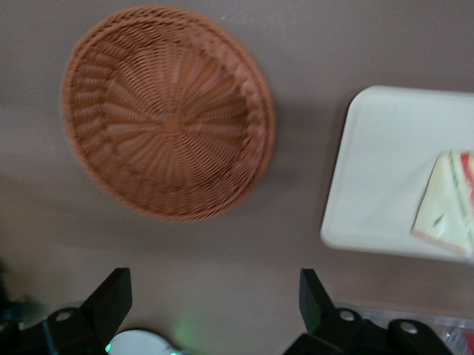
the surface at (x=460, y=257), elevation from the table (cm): 0
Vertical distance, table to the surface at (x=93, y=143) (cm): 3
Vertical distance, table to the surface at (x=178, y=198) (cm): 3
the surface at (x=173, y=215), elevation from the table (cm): 5
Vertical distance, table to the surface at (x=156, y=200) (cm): 3
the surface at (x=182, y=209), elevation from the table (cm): 4
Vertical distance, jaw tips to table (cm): 30
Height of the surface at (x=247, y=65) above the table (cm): 5
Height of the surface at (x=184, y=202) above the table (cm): 3
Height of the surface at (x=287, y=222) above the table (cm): 0
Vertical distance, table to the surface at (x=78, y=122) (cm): 4
